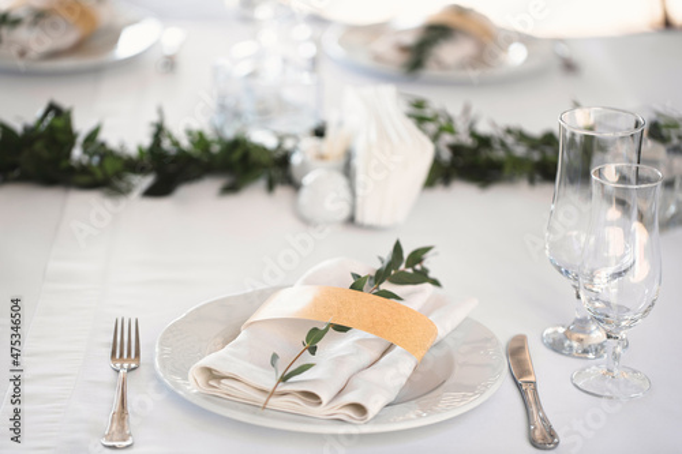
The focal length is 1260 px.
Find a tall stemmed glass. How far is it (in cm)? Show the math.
Location: (573, 209)
Opposite edges: (565, 353), (595, 108)
Apparent size = √((595 − 565)² + (353 − 108)²) = 247 px
Real size ≈ 20.3 cm
Depth = focal length × real size ÷ apparent size = 1260 × 20.3 ÷ 247 = 103.6 cm
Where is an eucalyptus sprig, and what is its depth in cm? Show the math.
Location: (367, 285)
Opposite edges: (261, 406), (430, 246)
Apparent size = √((430 − 261)² + (406 − 246)²) = 233 px
Real size ≈ 18.8 cm
Depth = focal length × real size ÷ apparent size = 1260 × 18.8 ÷ 233 = 101.7 cm
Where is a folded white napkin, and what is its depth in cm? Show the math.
Location: (337, 357)
Opposite edges: (198, 387), (473, 306)
Apparent size = √((473 − 198)² + (387 − 306)²) = 287 px
Real size ≈ 20.7 cm
Depth = focal length × real size ÷ apparent size = 1260 × 20.7 ÷ 287 = 90.9 cm
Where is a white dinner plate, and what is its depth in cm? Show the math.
Location: (412, 408)
Opposite edges: (156, 353), (497, 386)
Apparent size = √((497 − 156)² + (386 − 353)²) = 343 px
Real size ≈ 25.8 cm
Depth = focal length × real size ÷ apparent size = 1260 × 25.8 ÷ 343 = 94.8 cm
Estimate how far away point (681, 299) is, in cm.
110.9
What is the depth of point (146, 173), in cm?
134.8
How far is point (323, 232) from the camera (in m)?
1.237
